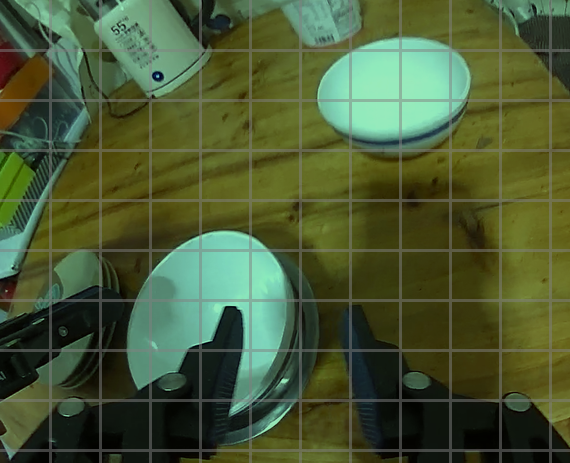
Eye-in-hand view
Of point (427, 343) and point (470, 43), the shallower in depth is point (427, 343).
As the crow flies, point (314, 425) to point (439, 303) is 104 millimeters.
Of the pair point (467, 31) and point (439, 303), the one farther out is point (467, 31).
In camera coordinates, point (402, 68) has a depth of 238 millimeters.
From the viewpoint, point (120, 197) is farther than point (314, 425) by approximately 225 millimeters.
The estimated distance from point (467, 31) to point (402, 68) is 164 millimeters.
